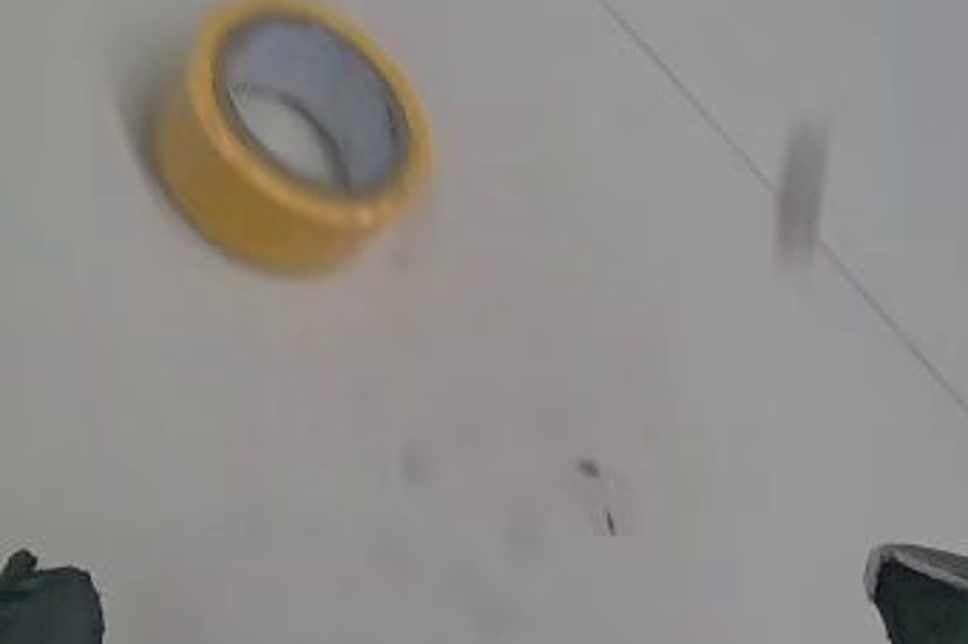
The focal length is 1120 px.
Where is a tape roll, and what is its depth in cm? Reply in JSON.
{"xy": [273, 43], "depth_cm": 19.2}
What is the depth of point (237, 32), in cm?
18.5
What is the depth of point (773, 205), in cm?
28.5
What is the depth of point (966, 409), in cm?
30.6
